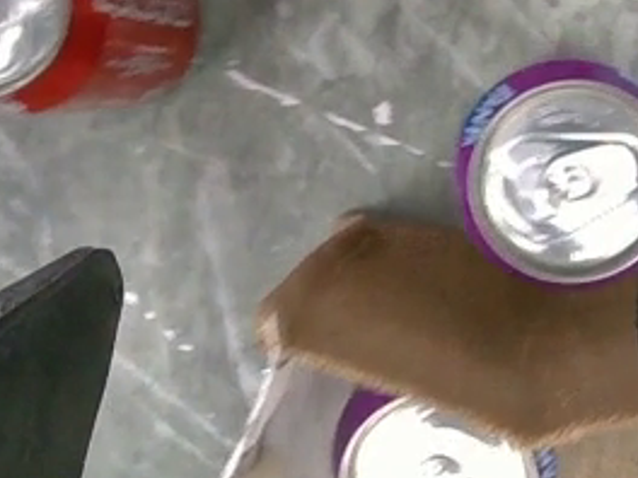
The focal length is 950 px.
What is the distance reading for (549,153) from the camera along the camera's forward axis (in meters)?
0.25

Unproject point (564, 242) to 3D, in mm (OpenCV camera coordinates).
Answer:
(66, 1, 251)

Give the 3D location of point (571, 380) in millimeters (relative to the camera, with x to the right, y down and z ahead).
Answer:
(66, 36, 245)

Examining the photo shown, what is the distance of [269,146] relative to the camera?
14.85 inches

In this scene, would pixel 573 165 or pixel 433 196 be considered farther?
pixel 433 196

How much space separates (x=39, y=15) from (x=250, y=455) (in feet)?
0.44

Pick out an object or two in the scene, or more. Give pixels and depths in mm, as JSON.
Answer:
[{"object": "canvas bag", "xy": [460, 351], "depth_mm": 263}]

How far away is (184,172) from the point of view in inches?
15.15

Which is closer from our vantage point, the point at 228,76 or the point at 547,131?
the point at 547,131

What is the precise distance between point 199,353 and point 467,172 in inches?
6.95

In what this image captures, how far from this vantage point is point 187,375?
398 mm

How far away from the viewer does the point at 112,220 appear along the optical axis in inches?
15.49

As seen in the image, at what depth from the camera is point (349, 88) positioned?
0.37m

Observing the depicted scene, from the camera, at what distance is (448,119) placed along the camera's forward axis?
36.3cm

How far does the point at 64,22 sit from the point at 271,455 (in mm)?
132

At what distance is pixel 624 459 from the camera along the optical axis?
0.37 m

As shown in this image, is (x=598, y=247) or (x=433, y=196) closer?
(x=598, y=247)

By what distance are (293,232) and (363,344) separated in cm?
14.2
